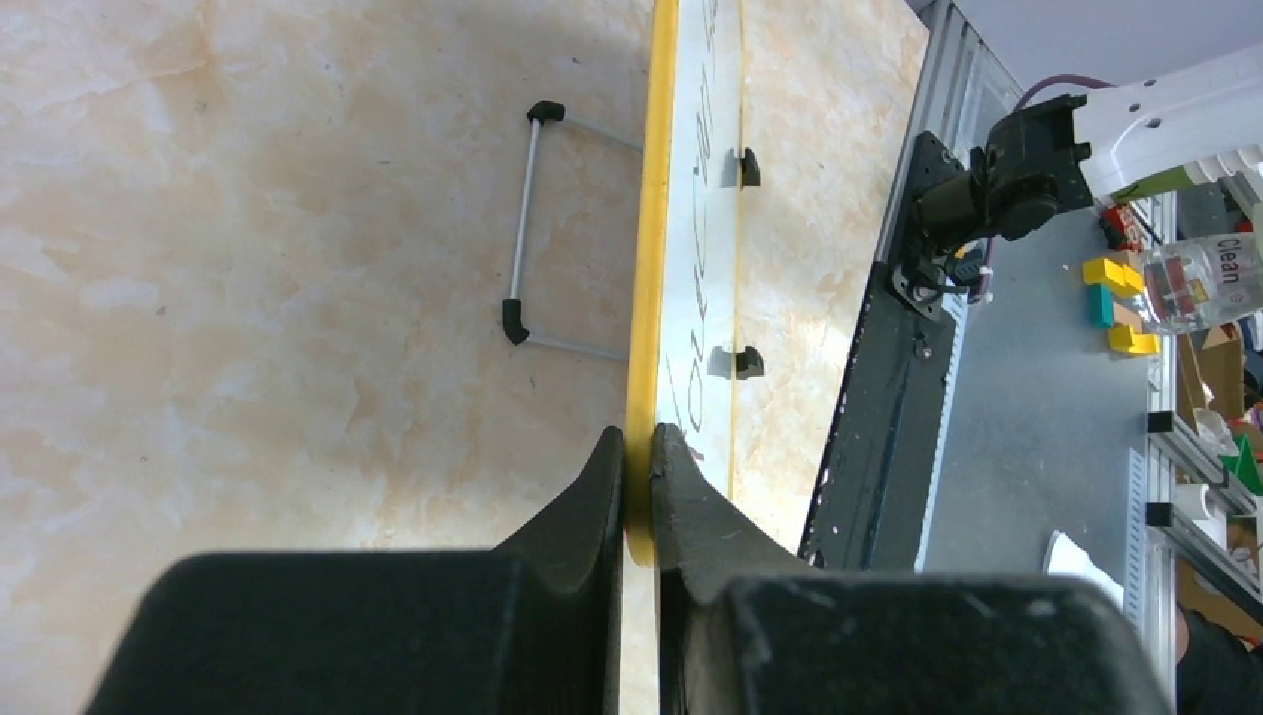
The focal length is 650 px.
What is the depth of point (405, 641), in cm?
3.1
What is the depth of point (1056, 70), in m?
0.769
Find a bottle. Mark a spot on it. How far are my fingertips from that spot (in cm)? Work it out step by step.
Where the fingertips would meet: at (642, 441), depth ≈ 14.9 cm
Bottle: at (1204, 271), depth ≈ 79.5 cm
Forward = object depth - fingertip depth = 79.5 - 14.9 = 64.6 cm
Right of the fingertips ≈ 70.2 cm
Down from the fingertips ≈ -12.6 cm
Distance = √(forward² + right² + down²) = √(64.6² + 70.2² + (-12.6)²) = 96.2 cm
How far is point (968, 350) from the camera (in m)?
0.618
